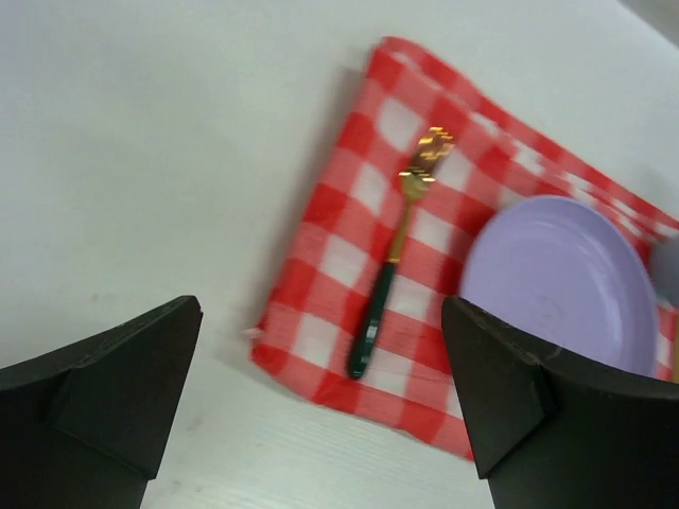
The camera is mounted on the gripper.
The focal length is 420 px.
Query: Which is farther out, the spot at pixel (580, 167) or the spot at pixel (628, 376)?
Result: The spot at pixel (580, 167) is farther.
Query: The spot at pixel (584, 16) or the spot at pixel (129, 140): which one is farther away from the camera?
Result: The spot at pixel (584, 16) sits farther back.
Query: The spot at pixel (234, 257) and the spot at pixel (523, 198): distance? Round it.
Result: approx 0.24 m
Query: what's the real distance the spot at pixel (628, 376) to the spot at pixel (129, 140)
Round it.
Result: roughly 0.28 m
